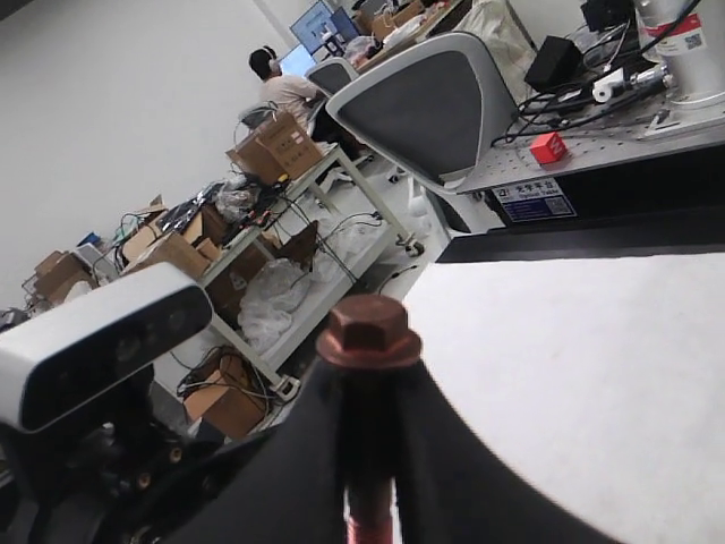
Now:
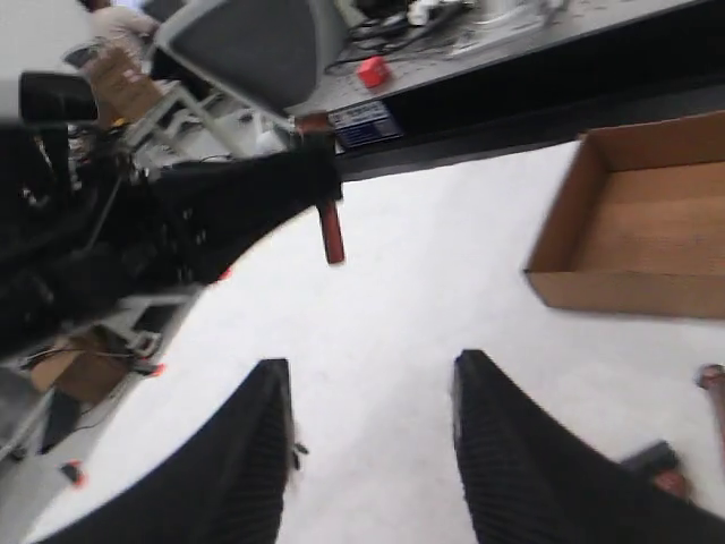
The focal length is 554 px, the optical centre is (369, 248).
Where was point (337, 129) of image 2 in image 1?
[502, 203]
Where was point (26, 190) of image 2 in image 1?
moved
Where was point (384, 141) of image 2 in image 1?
[557, 219]
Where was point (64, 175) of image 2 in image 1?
moved
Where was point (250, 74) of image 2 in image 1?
[410, 141]
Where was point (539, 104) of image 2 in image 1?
out of view
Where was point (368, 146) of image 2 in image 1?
[538, 224]
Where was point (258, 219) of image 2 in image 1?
moved
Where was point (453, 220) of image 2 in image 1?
[646, 322]
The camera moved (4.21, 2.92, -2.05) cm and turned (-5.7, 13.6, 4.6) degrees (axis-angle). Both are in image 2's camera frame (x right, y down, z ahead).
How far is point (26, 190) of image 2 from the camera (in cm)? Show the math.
Match in image 1: it moved, so can't triangulate
Depth ≈ 23.0 cm
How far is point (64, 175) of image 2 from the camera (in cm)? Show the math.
Match in image 1: it moved, so can't triangulate
Depth ≈ 23.8 cm
